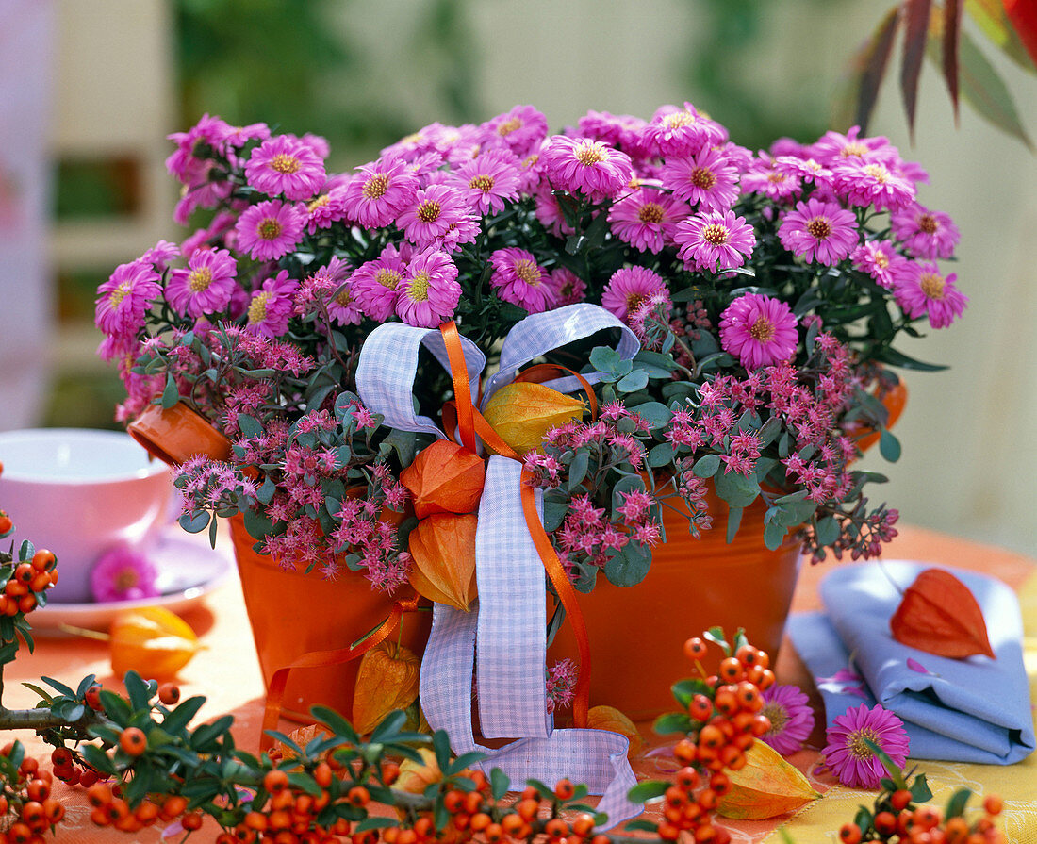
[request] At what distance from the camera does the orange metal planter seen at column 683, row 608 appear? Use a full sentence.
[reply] The orange metal planter seen at column 683, row 608 sits 744 mm from the camera.
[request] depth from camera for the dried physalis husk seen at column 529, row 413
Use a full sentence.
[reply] The dried physalis husk seen at column 529, row 413 lies at roughly 695 mm from the camera.
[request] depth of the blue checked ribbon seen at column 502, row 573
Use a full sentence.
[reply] The picture puts the blue checked ribbon seen at column 502, row 573 at a depth of 668 mm.
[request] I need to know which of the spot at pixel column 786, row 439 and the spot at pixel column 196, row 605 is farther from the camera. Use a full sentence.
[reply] As for the spot at pixel column 786, row 439 and the spot at pixel column 196, row 605, the farther away is the spot at pixel column 196, row 605.
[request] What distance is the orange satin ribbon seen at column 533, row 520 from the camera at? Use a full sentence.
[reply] Along the camera's viewing axis, the orange satin ribbon seen at column 533, row 520 is 672 mm out.
